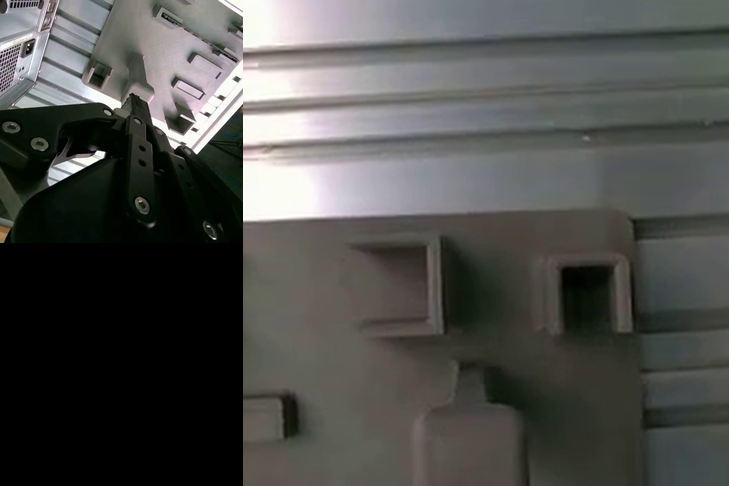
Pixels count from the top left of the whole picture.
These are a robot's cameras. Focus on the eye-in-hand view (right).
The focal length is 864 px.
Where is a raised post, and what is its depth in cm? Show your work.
Pixel: (470, 463)
Edges: (413, 448), (526, 448)
Span in pixels = 526 - 413 = 113 px
Physical span ≈ 2.8 cm
Distance = focal length × physical span / span in pixels = 864 × 2.8 / 113 = 21.4 cm
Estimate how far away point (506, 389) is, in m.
0.35
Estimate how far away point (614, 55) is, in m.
0.36
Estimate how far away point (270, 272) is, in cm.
35.1
